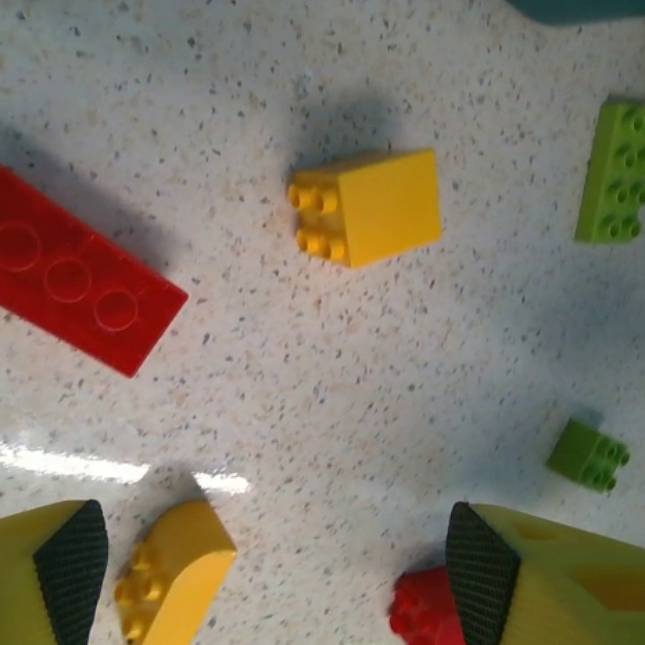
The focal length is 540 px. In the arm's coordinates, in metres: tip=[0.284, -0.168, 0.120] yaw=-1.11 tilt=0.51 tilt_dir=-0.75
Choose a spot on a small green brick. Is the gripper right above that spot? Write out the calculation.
Small green brick: pixel (627, 128)
Going straight down, the gripper lands at: (150, 370)
Offset right in the image ≈ 0.224 m
Offset up in the image ≈ 0.076 m
Image right, in the arm's axes = (cos(yaw), sin(yaw)) = (cos(-1.11), sin(-1.11)) = (0.445, -0.896)
Image up, in the arm's axes = (-sin(yaw), cos(yaw)) = (0.896, 0.445)
Move = offset right · image right + offset up · image up = 0.224 · (0.445, -0.896) + 0.076 · (0.896, 0.445) = (0.168, -0.167) m
Target = tip + move = (0.284, -0.168) + (0.168, -0.167) = (0.452, -0.335) m
Length of the move = √(0.168² + (-0.167)²) = 0.237 m
Lined up (within 0.02 m)? 0.237 ≥ 0.02, so no
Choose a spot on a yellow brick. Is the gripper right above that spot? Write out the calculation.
Yellow brick: pixel (366, 207)
Going straight down, the gripper lands at: (150, 370)
Offset right in the image ≈ 0.071 m
Offset up in the image ≈ 0.047 m
Image right, in the arm's axes = (cos(yaw), sin(yaw)) = (cos(-1.11), sin(-1.11)) = (0.445, -0.896)
Image up, in the arm's axes = (-sin(yaw), cos(yaw)) = (0.896, 0.445)
Move = offset right · image right + offset up · image up = 0.071 · (0.445, -0.896) + 0.047 · (0.896, 0.445) = (0.074, -0.043) m
Target = tip + move = (0.284, -0.168) + (0.074, -0.043) = (0.358, -0.211) m
Length of the move = √(0.074² + (-0.043)²) = 0.086 m
Lined up (within 0.02 m)? 0.086 ≥ 0.02, so no
